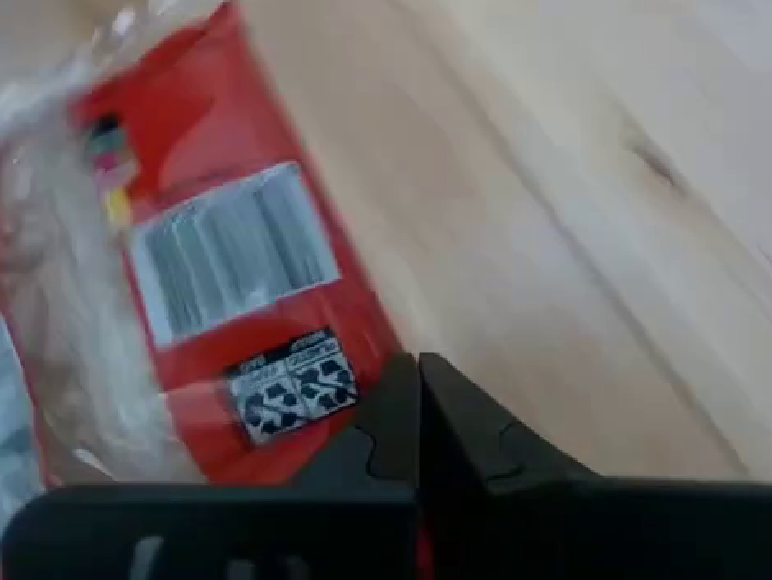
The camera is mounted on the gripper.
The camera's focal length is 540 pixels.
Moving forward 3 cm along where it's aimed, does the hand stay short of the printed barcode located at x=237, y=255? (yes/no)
No
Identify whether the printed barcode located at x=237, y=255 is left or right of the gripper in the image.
Left
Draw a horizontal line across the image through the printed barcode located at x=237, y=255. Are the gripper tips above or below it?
Below
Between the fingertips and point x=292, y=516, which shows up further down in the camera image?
Point x=292, y=516
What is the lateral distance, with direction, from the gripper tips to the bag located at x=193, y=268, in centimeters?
Left by 4.7 cm
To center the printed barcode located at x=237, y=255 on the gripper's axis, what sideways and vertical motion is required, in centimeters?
Left by 3.7 cm / up by 2.2 cm
